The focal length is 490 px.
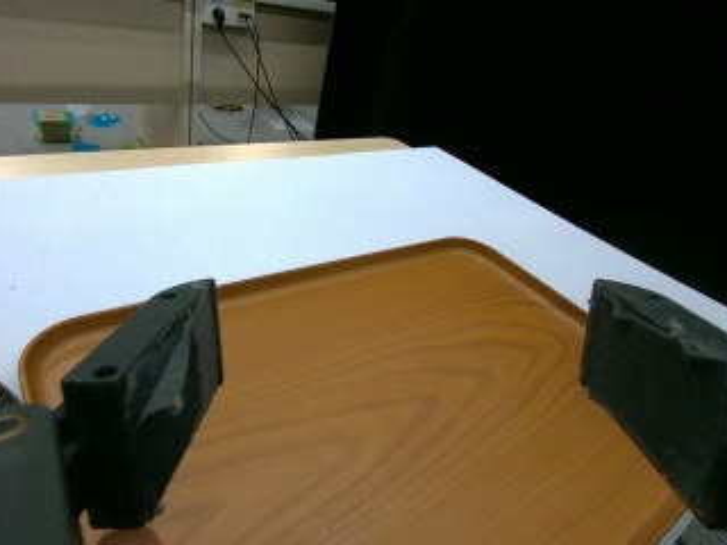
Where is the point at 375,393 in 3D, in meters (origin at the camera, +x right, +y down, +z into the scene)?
(0.008, 0.073, 0.295)

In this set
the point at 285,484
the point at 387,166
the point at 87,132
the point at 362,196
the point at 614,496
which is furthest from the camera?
the point at 87,132

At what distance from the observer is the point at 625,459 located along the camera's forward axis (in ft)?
0.96

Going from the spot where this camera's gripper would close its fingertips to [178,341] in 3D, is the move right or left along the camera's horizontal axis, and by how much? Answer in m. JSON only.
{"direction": "left", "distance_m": 0.036}

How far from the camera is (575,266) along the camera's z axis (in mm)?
504

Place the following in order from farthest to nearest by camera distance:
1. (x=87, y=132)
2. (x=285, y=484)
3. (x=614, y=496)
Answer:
(x=87, y=132) > (x=614, y=496) > (x=285, y=484)

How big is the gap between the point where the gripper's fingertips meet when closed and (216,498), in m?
0.16

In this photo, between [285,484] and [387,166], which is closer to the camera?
[285,484]

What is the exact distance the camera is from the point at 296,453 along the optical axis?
25.0 centimetres

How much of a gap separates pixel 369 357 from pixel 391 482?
9.0 centimetres

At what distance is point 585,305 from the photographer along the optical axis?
443 millimetres

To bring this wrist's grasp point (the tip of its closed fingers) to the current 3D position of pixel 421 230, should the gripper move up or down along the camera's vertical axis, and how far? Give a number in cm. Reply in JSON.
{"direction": "up", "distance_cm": 5.0}

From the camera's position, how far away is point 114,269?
34.8 centimetres

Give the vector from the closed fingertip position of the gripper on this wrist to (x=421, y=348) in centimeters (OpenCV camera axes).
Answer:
(3.0, 4.5, 22.7)

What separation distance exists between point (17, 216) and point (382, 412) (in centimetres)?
31.5

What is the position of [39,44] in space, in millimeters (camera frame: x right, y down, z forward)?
(-822, -580, 1244)

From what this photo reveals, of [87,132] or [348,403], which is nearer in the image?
[348,403]

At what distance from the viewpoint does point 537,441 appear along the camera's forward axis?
0.954ft

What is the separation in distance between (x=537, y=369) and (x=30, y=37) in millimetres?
1454

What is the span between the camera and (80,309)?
0.31 meters

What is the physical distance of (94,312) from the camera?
1.014 ft

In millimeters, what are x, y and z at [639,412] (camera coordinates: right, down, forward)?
(44, 22, 78)

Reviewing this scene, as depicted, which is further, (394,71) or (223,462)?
(394,71)

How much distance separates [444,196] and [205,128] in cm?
134.6

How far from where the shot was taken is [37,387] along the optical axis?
9.81 inches

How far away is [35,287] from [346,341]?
0.668 feet

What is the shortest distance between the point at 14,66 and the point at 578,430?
152.1 centimetres
